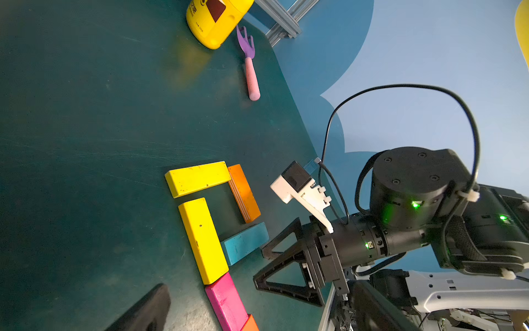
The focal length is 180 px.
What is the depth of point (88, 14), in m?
0.200
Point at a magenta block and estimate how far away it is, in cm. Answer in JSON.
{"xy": [223, 294], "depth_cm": 20.6}
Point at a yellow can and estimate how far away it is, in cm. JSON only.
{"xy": [213, 17], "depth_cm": 28.9}
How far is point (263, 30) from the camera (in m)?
0.584
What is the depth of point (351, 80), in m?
0.563
